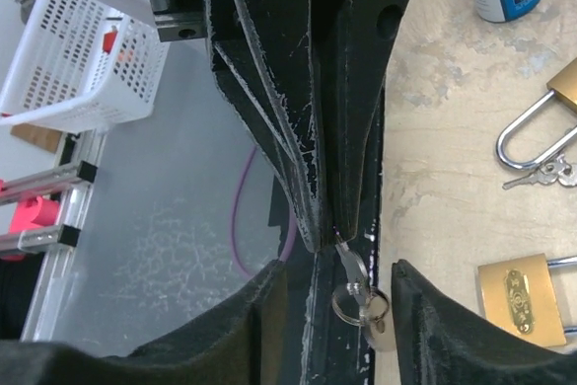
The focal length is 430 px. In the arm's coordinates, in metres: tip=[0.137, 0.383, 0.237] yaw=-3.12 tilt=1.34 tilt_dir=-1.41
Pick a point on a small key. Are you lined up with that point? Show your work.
Small key: at (574, 177)
Going straight down, the gripper lands at: (487, 341)
Offset right in the picture ≈ 0.084 m
Offset up in the picture ≈ 0.118 m
Picture right, in the arm's axes = (cos(yaw), sin(yaw)) = (cos(-3.12), sin(-3.12)) = (-1.000, -0.022)
Picture up, in the arm's axes = (-sin(yaw), cos(yaw)) = (0.022, -1.000)
Move = offset right × picture right + offset up × picture up = 0.084 × (-1.000, -0.022) + 0.118 × (0.022, -1.000) = (-0.081, -0.120) m
Goal = tip + move = (0.137, 0.383) + (-0.081, -0.120) = (0.056, 0.263) m
Length of the move = √((-0.081)² + (-0.120)²) = 0.145 m
Lined up (within 0.02 m)? 0.145 ≥ 0.02, so no
